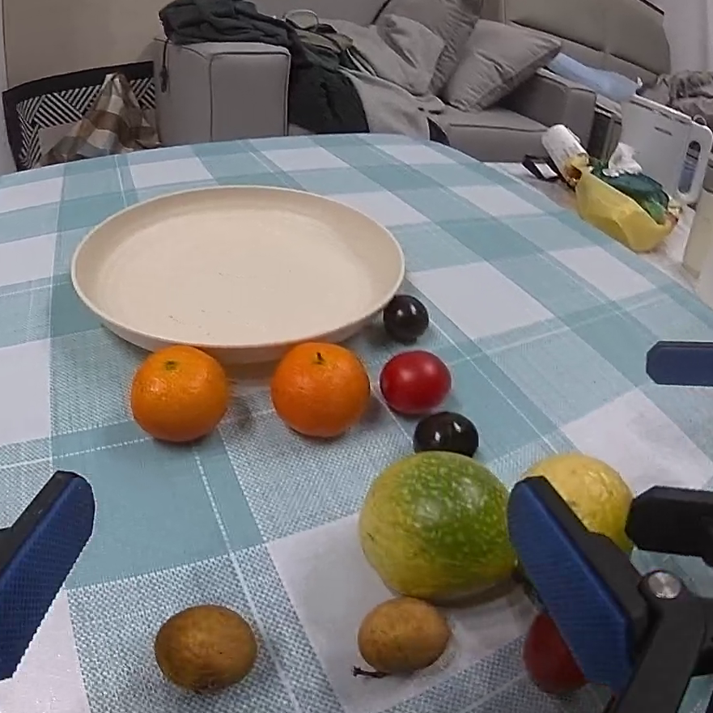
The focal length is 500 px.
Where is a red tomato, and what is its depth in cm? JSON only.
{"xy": [414, 378], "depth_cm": 20.9}
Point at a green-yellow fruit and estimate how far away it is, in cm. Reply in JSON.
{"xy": [432, 520], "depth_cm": 13.0}
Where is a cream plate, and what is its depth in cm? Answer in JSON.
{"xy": [234, 272], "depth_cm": 31.0}
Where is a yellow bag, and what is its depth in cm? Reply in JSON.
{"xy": [603, 206], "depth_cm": 62.3}
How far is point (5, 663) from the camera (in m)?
0.06
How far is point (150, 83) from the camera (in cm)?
149.7
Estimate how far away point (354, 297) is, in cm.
29.5
